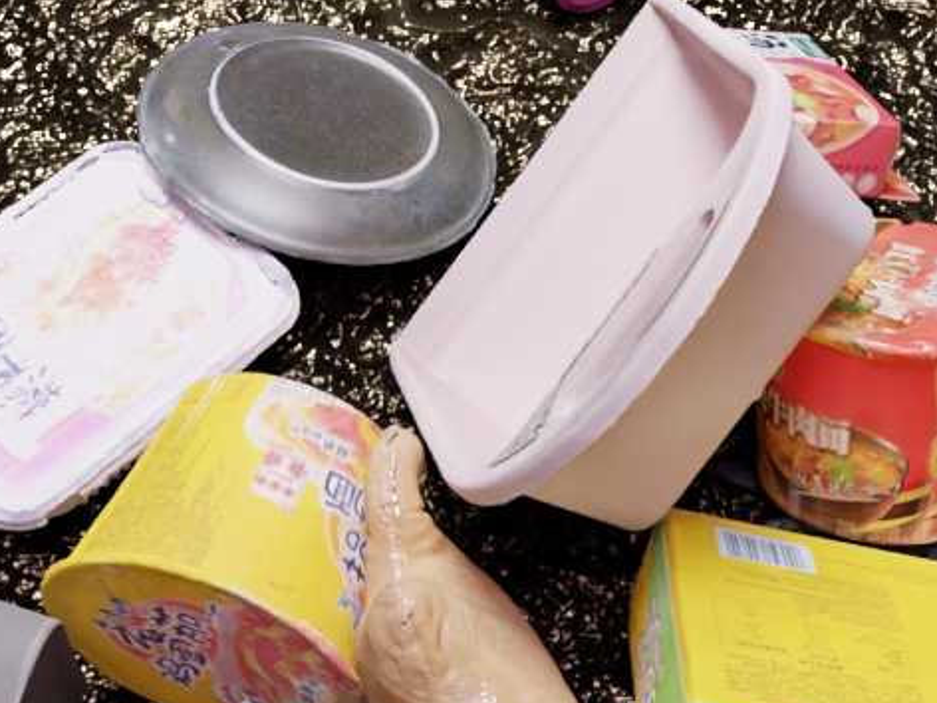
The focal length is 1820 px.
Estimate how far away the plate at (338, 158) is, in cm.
90.4
